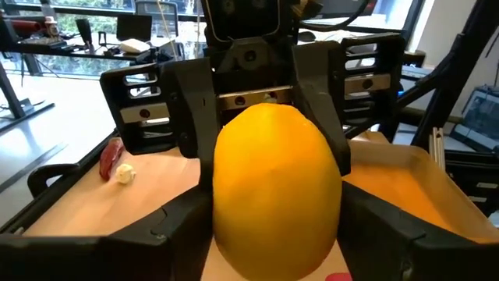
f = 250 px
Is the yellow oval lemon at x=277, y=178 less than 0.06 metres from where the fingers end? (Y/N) Y.
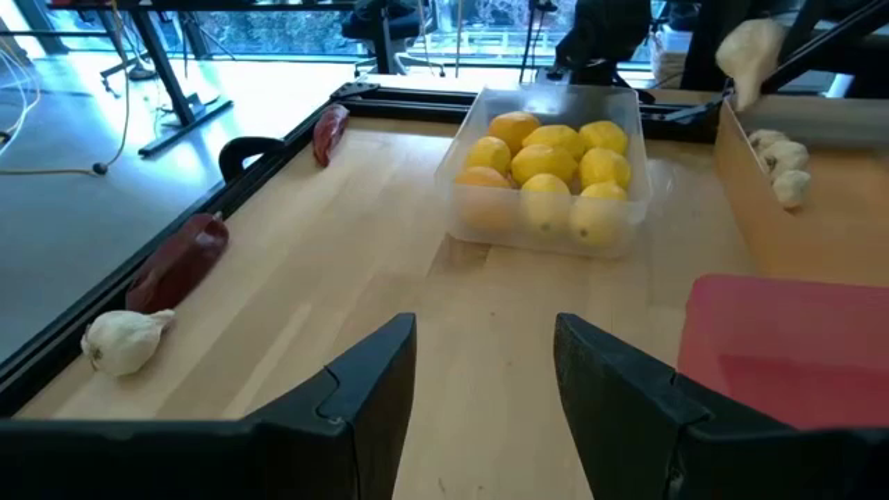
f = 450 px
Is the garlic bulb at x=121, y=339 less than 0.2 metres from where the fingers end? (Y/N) N.
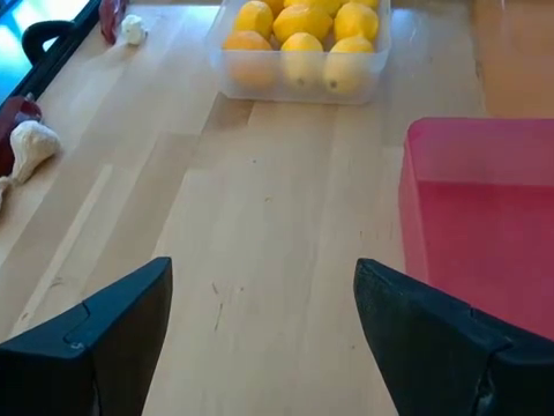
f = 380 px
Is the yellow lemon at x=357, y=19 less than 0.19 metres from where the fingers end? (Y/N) N.
